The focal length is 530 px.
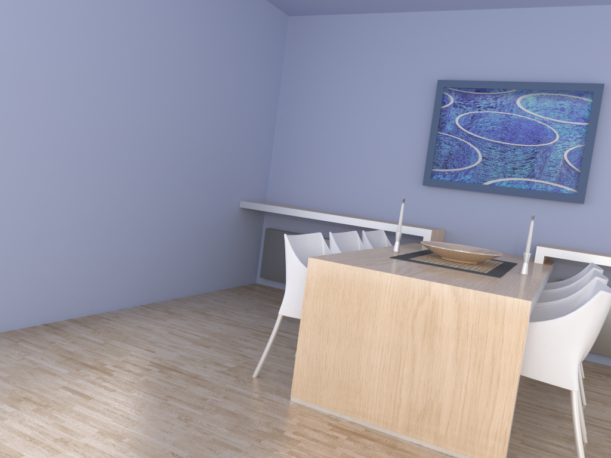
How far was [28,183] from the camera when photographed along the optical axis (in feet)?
10.0

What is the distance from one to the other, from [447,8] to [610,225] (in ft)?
7.22

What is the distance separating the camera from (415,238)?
4.69 meters

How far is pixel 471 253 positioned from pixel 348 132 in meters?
2.27

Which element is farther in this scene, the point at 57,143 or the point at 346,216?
the point at 346,216

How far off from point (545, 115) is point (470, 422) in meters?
2.82

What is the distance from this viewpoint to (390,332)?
2.37m

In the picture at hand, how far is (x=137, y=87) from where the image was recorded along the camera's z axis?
366 centimetres

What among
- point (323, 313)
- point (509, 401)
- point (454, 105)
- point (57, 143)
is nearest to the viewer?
point (509, 401)

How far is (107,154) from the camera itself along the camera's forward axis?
352 cm

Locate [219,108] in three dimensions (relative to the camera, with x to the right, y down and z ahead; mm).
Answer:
(-727, -1026, 4495)

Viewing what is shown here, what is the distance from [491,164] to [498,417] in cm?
262

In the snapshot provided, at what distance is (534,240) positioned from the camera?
13.9 ft

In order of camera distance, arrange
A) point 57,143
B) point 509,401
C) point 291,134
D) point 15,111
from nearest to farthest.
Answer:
point 509,401 → point 15,111 → point 57,143 → point 291,134

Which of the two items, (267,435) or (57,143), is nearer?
(267,435)

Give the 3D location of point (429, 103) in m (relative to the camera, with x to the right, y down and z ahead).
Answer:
(1.08, -1.09, 4.61)

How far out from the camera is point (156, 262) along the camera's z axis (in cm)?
409

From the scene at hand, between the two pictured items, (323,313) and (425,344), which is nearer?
(425,344)

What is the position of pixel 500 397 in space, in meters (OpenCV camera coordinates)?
(0.80, 0.69, 2.16)

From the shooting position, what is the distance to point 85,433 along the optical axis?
2.05 metres

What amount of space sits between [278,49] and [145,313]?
287 cm

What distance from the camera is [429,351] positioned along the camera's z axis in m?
2.29

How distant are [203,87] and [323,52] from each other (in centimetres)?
139
